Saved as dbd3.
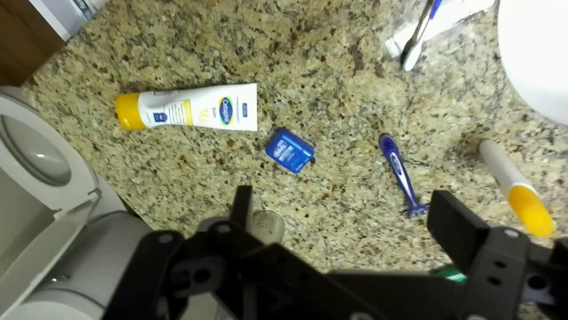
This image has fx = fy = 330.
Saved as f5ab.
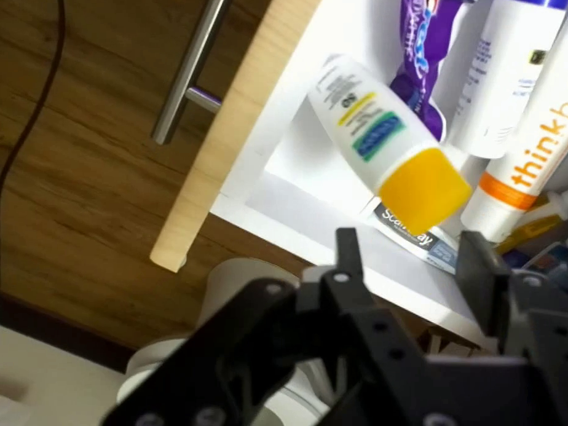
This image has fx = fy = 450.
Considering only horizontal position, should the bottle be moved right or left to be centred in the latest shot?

Left.

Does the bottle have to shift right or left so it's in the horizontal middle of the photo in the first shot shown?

Left.

